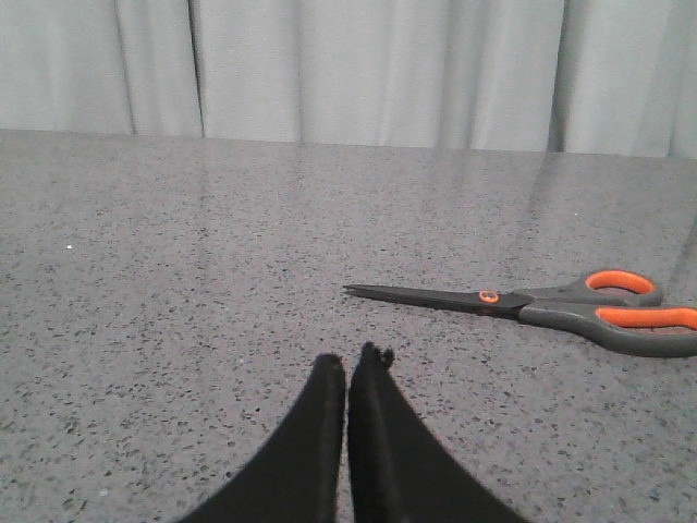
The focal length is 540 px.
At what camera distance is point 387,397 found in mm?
92

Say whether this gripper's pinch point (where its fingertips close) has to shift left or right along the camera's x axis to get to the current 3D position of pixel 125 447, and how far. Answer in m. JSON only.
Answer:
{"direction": "left", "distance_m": 0.083}

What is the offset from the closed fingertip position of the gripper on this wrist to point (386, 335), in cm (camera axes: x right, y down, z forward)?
(1.9, 1.6, 16.2)

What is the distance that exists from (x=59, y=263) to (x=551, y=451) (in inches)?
11.14

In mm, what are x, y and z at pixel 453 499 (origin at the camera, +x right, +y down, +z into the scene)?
(13, 32, 66)

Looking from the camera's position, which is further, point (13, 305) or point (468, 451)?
point (13, 305)

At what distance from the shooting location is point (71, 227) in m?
0.367

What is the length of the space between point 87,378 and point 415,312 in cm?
16.5

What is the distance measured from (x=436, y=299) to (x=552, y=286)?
8.9 cm

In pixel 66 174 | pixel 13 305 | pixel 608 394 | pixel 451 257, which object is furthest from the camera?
pixel 66 174

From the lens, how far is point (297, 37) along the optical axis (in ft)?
1.797

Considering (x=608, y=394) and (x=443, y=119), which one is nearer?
(x=608, y=394)

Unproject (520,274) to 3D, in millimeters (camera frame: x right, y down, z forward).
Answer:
(112, 22, 352)

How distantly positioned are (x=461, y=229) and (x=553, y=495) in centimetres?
23.6

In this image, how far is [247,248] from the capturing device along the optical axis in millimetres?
355

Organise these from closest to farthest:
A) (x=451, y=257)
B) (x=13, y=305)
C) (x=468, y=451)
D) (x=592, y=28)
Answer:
(x=468, y=451) → (x=13, y=305) → (x=451, y=257) → (x=592, y=28)

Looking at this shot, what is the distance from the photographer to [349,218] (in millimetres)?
414

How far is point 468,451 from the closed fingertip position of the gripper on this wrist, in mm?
117

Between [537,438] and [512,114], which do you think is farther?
[512,114]

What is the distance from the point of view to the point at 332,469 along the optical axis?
0.073 meters

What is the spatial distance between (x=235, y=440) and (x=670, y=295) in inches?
11.11

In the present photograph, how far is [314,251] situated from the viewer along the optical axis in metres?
0.358

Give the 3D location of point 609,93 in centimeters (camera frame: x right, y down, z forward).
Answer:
(29.1, -16.4, 60.6)

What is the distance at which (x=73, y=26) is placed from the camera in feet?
1.647

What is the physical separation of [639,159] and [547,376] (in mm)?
467

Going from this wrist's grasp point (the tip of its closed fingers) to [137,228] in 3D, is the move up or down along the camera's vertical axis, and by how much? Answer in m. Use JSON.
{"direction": "up", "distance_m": 0.041}

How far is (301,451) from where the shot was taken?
0.250 ft
